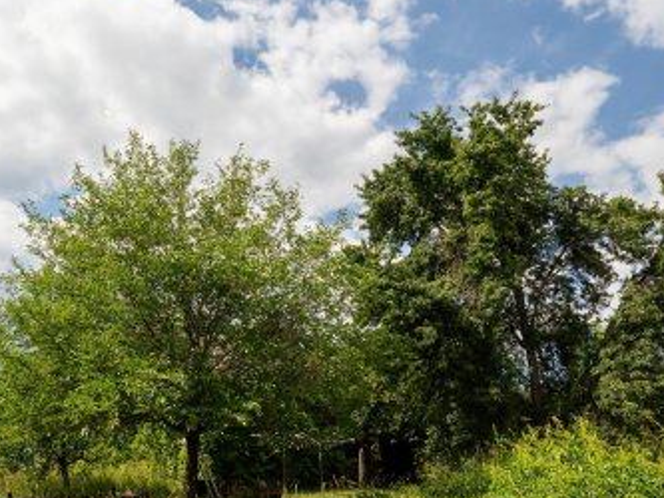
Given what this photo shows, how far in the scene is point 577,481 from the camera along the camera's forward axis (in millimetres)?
9364

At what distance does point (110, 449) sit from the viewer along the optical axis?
39.3 ft

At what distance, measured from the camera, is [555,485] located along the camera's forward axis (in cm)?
956

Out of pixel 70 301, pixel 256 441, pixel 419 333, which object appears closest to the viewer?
pixel 70 301

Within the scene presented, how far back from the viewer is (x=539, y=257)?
2499 cm

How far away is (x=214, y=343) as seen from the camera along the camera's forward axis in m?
12.7

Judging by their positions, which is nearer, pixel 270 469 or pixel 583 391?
pixel 270 469

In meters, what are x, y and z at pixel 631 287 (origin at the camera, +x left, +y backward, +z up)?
(-10.42, -23.48, -1.46)

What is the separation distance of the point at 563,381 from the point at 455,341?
5087mm

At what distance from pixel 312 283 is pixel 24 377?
20.7 feet

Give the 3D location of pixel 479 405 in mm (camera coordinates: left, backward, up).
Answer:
(-5129, -22501, -5652)

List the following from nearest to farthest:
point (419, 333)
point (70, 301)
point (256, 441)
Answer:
1. point (70, 301)
2. point (256, 441)
3. point (419, 333)

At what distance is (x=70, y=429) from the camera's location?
38.6ft

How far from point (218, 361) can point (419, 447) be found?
15.7 metres

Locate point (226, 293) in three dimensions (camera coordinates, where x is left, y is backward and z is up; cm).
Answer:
(222, -1232, -94)

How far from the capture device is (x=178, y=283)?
39.2 feet

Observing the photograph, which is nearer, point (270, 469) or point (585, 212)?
point (270, 469)

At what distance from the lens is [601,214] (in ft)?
81.2

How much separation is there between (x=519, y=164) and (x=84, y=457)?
18.3 meters

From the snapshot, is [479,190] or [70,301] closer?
[70,301]

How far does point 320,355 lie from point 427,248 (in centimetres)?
1187

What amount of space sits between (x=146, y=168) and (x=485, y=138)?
14.3 m

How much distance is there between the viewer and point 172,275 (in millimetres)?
11716
